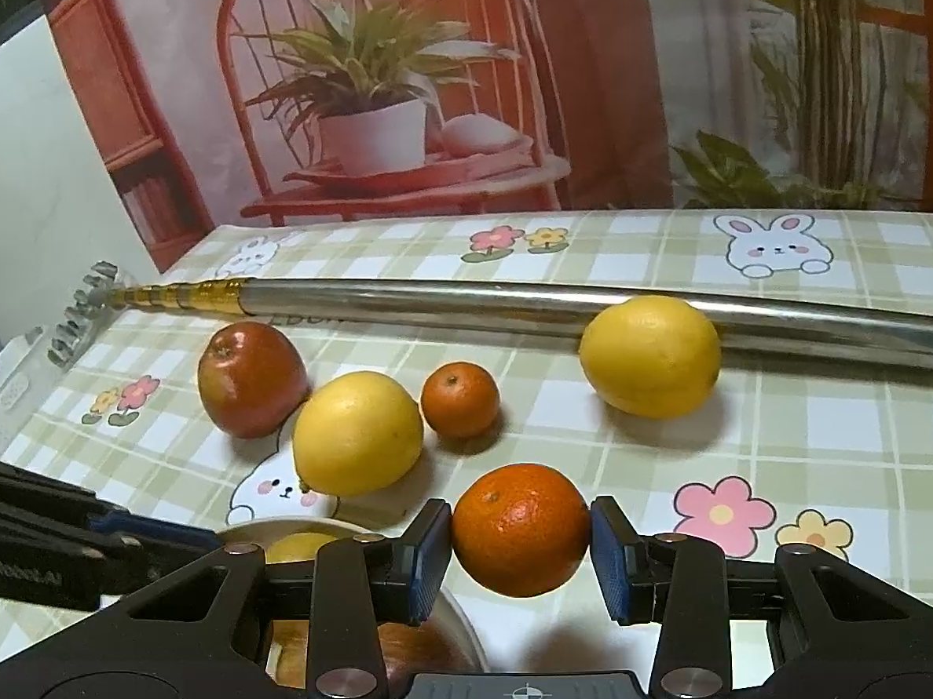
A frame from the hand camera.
By my estimate, the red apple at (253, 376) is 29 cm from the camera.
To fit around the large lemon at (649, 354), the fingers should spread 6 cm.
The tiny mandarin at (523, 521) is approximately 3 cm in width.
Of the large lemon at (649, 354) and the tiny mandarin at (523, 521), the one in front from the camera's view is the tiny mandarin.
